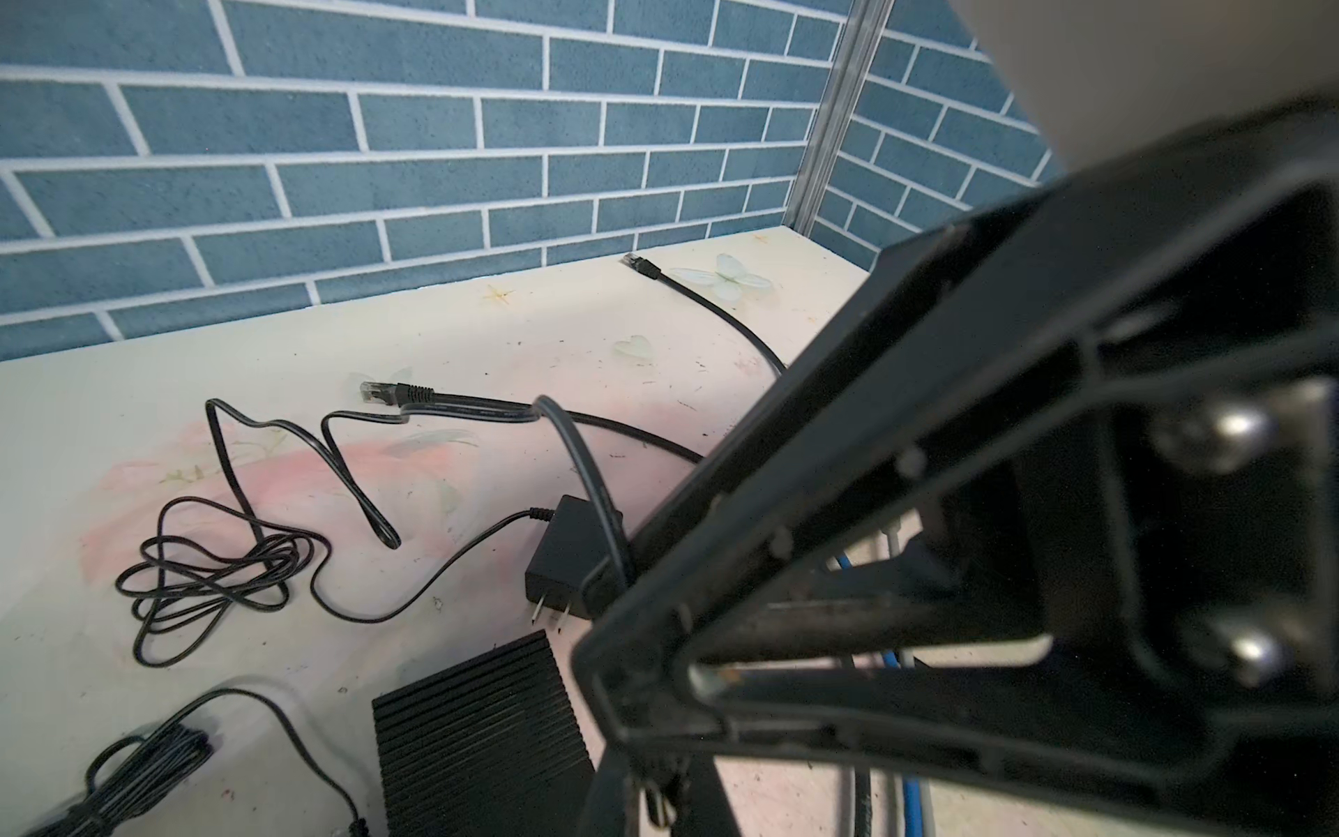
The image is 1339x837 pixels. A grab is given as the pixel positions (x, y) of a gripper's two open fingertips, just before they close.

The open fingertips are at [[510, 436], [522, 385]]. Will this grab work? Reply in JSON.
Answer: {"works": false, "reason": "misses"}

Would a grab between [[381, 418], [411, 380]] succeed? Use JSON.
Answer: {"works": true}

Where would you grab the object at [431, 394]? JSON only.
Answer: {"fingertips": [[419, 429], [439, 377]]}

